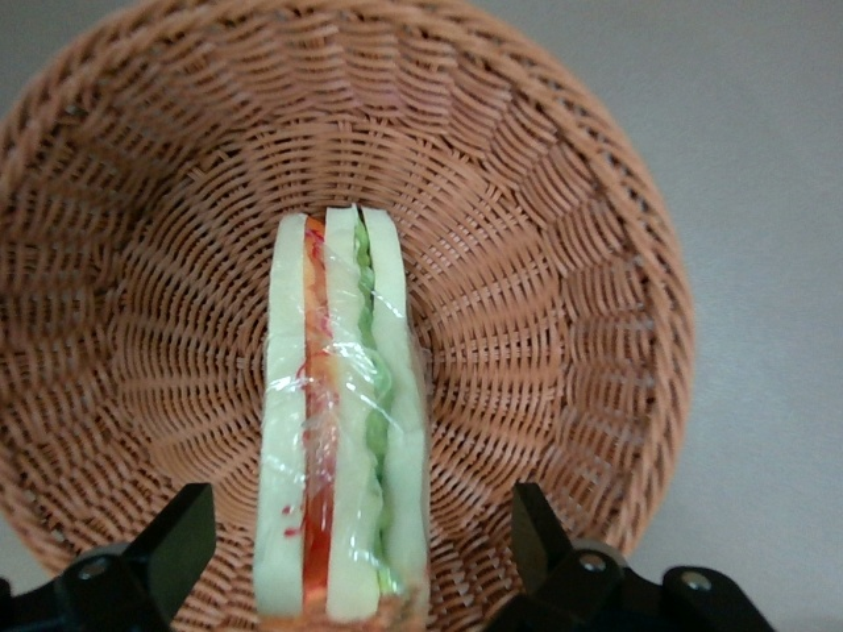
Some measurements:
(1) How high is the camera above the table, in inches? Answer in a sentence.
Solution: It's 9.4 inches up.
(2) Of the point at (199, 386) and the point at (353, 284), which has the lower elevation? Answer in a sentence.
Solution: The point at (199, 386) is lower.
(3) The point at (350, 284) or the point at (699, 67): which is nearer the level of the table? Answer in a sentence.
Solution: It's the point at (699, 67).
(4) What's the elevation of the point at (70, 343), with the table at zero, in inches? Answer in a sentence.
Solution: It's 1.0 inches up.
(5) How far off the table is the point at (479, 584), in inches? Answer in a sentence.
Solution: Its height is 1.3 inches.
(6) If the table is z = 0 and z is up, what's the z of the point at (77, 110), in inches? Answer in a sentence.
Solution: Its height is 1.9 inches.
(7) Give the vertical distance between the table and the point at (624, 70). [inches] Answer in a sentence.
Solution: Its height is 0.0 inches.
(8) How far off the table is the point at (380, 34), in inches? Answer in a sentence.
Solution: It's 1.7 inches up.
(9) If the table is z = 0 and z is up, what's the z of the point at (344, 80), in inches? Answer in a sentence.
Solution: It's 1.0 inches up.
